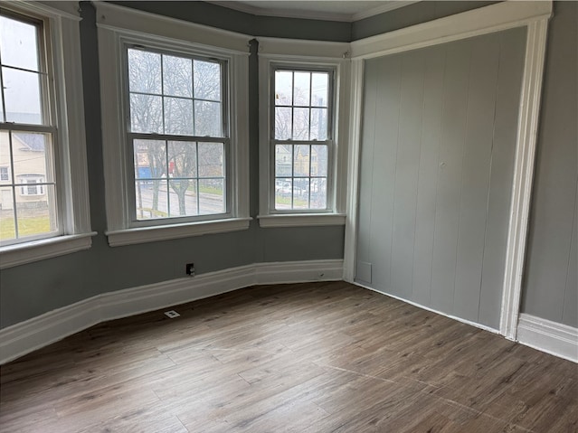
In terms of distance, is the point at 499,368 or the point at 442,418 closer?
the point at 442,418

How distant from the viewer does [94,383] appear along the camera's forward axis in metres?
2.27

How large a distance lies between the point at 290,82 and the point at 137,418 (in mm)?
3080

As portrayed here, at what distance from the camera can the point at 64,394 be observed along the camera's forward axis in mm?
2169

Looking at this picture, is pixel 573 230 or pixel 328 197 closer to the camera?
pixel 573 230

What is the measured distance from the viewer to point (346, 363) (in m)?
2.53

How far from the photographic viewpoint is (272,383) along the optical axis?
231cm

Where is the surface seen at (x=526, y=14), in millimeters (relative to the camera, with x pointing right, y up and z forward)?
(1591, 1355, 2634)

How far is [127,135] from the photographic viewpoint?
10.2 feet

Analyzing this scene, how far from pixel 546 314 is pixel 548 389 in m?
0.61

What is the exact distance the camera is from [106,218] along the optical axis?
10.00ft

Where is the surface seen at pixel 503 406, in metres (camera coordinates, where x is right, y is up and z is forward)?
(1.16, -1.03, 2.13)

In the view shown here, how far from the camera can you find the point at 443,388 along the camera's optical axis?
7.48 feet

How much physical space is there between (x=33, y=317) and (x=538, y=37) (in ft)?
12.6

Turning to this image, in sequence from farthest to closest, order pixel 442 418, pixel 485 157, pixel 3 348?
pixel 485 157 > pixel 3 348 > pixel 442 418

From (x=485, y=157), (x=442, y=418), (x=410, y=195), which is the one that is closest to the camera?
(x=442, y=418)

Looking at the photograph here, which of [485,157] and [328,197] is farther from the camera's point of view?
[328,197]

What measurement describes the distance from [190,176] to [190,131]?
15.5 inches

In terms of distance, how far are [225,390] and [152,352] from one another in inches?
26.8

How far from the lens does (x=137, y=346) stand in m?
2.71

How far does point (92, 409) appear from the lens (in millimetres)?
2047

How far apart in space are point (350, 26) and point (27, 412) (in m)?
3.90

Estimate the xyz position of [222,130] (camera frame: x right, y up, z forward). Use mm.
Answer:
(-620, 796, 3641)
